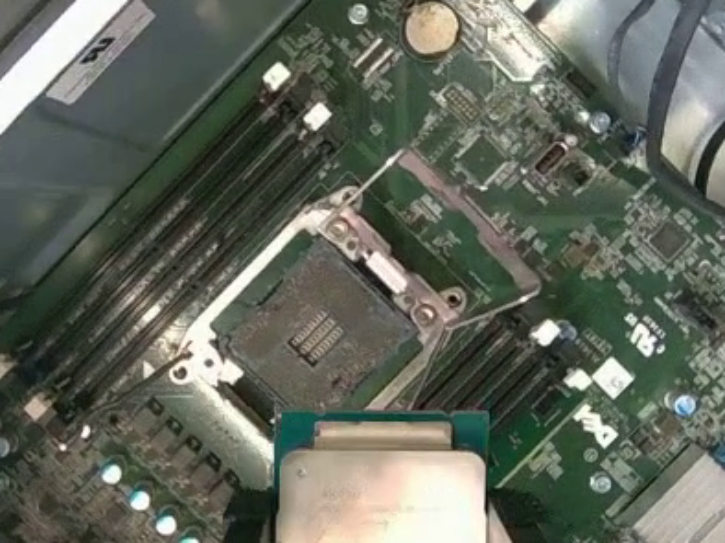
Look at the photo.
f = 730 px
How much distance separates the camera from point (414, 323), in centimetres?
Around 28.0cm.
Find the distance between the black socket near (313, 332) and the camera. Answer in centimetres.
The camera is 28.2cm from the black socket near (313, 332).
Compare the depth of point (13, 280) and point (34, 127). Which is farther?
It would be point (13, 280).
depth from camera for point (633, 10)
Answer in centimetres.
Roughly 27.6cm from the viewpoint.
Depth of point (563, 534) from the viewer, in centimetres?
Looks like 29.7cm.
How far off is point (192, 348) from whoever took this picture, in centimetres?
Point (192, 348) sits about 28.1cm away.
